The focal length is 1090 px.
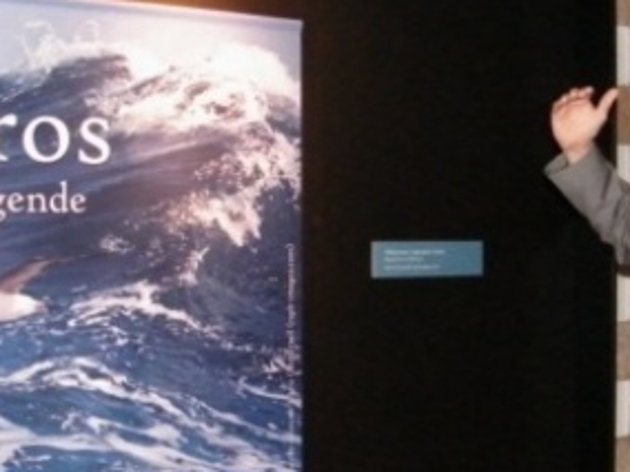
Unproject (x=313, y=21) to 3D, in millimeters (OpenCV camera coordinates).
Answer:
(-2, -577, 2972)

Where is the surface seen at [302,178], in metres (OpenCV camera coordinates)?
(-0.03, -0.15, 2.92)

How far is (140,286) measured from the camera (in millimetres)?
2669

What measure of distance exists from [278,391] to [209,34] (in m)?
0.93

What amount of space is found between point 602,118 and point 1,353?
1.78m

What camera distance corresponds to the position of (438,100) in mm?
3220

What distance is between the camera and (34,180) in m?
2.54

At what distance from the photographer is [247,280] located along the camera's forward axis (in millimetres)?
2818

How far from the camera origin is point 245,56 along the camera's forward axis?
9.23 ft

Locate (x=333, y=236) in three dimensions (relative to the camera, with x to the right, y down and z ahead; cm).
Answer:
(5, 0, 299)

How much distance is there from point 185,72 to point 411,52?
2.48 ft

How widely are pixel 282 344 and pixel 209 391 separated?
0.24 m

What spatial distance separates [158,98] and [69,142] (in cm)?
25

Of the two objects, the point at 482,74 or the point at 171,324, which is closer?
the point at 171,324

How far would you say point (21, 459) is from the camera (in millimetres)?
2513

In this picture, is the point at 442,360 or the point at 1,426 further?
the point at 442,360

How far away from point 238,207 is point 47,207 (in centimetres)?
49

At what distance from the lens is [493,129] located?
3.33 metres

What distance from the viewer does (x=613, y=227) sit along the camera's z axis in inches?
121

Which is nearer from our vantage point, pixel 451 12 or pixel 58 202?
pixel 58 202

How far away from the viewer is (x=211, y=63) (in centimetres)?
276
